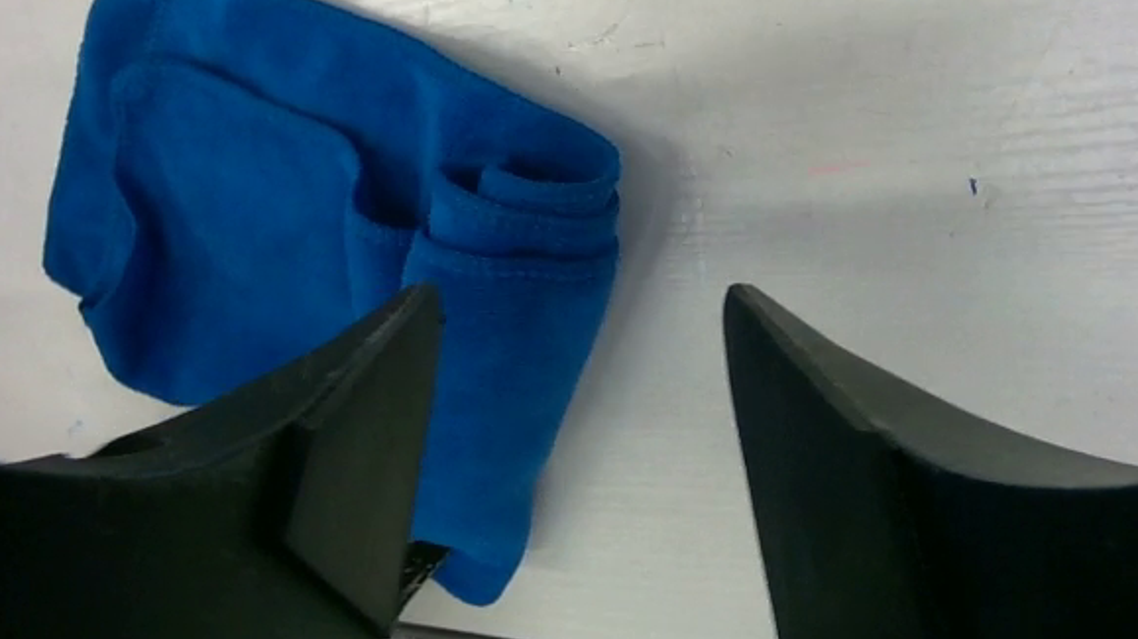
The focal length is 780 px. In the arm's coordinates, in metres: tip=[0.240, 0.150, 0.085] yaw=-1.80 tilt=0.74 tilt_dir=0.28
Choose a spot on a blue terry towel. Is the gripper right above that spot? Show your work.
Blue terry towel: at (278, 160)
Where the gripper would land: (693, 213)
Offset right in the image ≈ -0.134 m
Offset up in the image ≈ 0.008 m
Image right, in the arm's axes = (cos(yaw), sin(yaw)) = (cos(-1.80), sin(-1.80)) = (-0.227, -0.974)
Image up, in the arm's axes = (-sin(yaw), cos(yaw)) = (0.974, -0.227)
Move = offset right * image right + offset up * image up = -0.134 * (-0.227, -0.974) + 0.008 * (0.974, -0.227) = (0.038, 0.129) m
New position = tip + move = (0.240, 0.150) + (0.038, 0.129) = (0.278, 0.279) m
Length of the move = sqrt(0.038^2 + 0.129^2) = 0.134 m
Lined up (within 0.02 m)? 0.134 >= 0.02, so no
